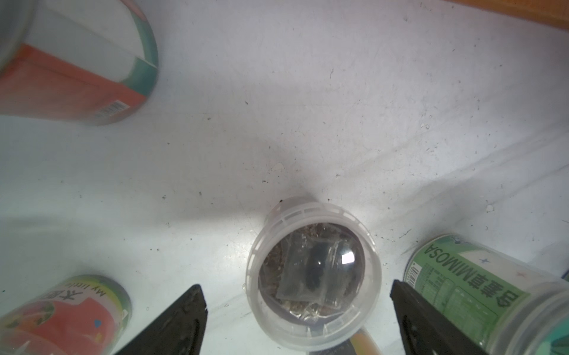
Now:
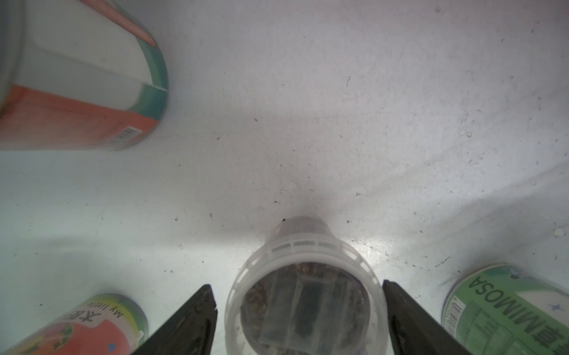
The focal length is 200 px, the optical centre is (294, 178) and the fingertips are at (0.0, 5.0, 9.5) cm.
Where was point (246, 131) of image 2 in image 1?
[237, 113]
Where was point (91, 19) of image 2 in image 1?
out of view
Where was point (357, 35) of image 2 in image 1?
[340, 33]
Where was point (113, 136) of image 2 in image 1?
[99, 109]
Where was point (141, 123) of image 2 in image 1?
[129, 98]
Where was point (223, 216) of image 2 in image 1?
[213, 194]
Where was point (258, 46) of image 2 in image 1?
[250, 33]
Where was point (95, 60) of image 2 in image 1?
[97, 28]
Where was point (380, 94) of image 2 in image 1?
[358, 87]
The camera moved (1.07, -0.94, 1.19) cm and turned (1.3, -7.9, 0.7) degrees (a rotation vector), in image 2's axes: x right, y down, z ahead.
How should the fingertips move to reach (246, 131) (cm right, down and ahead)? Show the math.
In image 1: (237, 113)
Lens distortion: small
Without the rotation = (237, 113) rotated by (-1.3, 7.9, -0.7) degrees = (265, 120)
Disparity in x = 265 - 246 = 19 px
Pixels from centre = 265 - 294 = -29 px
Depth = (focal length * move right - pixels from centre * move ahead) / disparity = (200 * 1.07 - (-29) * 1.19) / 19 = (214 - (-34.51)) / 19 = 248.51 / 19 = 13.1 cm
Right of the camera: about -3.1 cm
Down from the camera: about -2.9 cm
From the fingertips = (right, down, depth) - fingertips = (-3.1, -2.9, 13.1) - (0.0, 5.0, 9.5) = (-3.1, -7.9, 3.6) cm
Would the fingertips close on that exact spot? no
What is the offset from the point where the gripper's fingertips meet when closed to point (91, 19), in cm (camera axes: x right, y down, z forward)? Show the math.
In image 1: out of view, so can't triangulate
Estimated depth: about 7.6 cm
Right of the camera: about -7.8 cm
Down from the camera: about -5.7 cm
From the fingertips = (right, down, depth) - fingertips = (-7.8, -5.7, 7.6) - (0.0, 5.0, 9.5) = (-7.8, -10.7, -1.9) cm
Would the fingertips close on that exact spot? no
